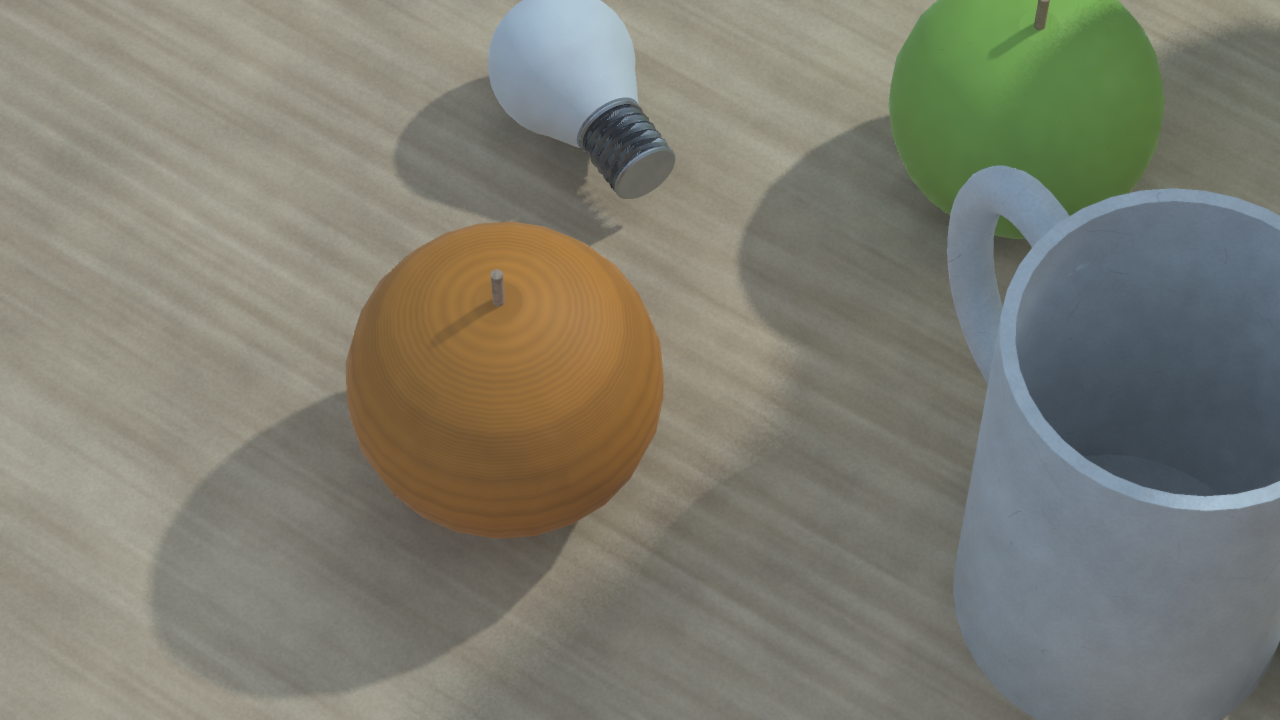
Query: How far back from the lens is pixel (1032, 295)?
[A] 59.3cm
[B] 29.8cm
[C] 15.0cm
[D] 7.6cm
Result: A
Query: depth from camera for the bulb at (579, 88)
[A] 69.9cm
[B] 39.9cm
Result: A
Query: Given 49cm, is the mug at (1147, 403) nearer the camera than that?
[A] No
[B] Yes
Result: A
